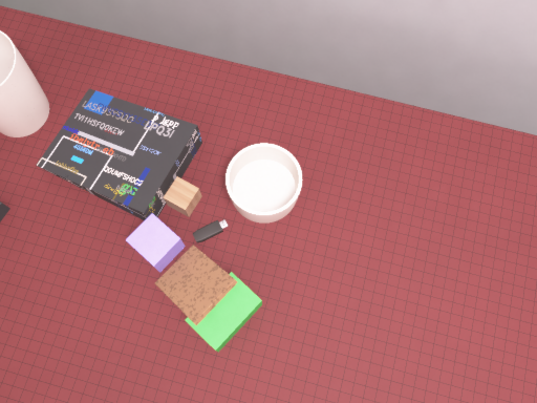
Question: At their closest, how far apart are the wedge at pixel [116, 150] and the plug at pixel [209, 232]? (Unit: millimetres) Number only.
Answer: 43

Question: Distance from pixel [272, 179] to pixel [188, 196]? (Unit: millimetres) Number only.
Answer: 93

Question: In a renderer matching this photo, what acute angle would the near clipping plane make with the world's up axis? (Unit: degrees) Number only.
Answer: 72

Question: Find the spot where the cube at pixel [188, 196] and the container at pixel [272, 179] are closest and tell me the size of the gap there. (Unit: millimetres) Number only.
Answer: 29

